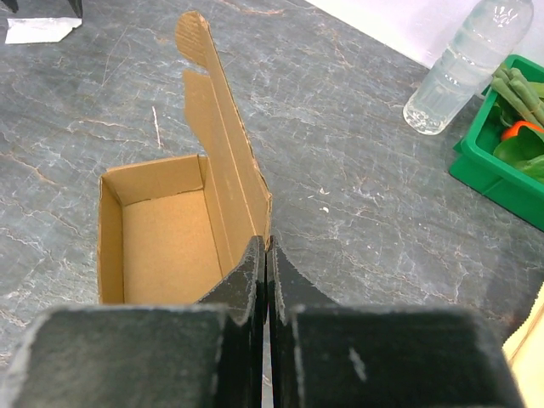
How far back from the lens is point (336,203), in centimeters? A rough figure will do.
approximately 40 cm

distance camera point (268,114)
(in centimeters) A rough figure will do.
approximately 45 cm

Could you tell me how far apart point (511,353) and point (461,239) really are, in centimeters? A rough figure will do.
approximately 14 cm

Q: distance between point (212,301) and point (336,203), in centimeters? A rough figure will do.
approximately 33 cm

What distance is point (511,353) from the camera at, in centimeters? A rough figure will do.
approximately 29 cm

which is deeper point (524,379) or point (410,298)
point (410,298)

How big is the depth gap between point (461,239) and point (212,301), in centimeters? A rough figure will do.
approximately 32 cm

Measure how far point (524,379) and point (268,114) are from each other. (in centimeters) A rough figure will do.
approximately 39 cm

